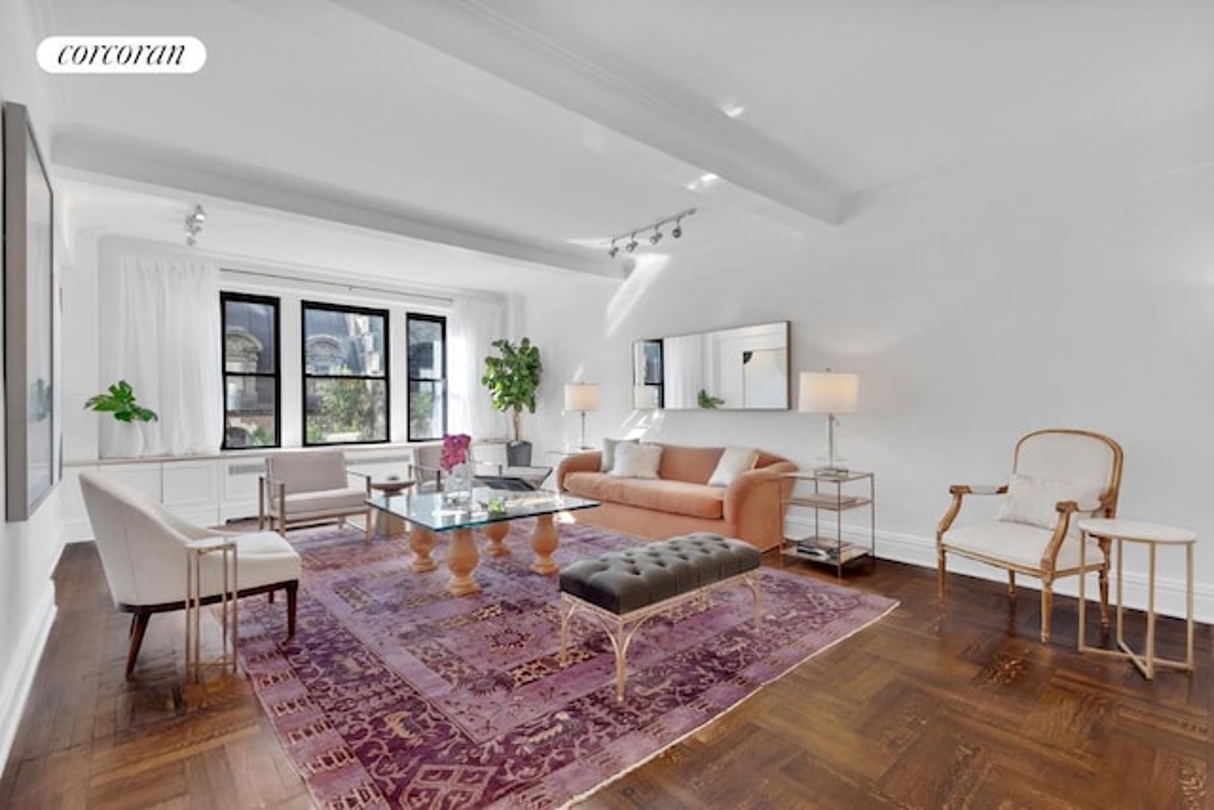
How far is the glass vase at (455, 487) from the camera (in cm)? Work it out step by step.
Opposite edges: (458, 464), (457, 508)
True size ~ 31.4 cm
Size in the image = sqrt((458 - 457)**2 + (508 - 464)**2) = 44 px
Focal length ~ 570 px
Depth = focal length * true size / size in the image = 570 * 31.4 / 44 = 406.8 cm
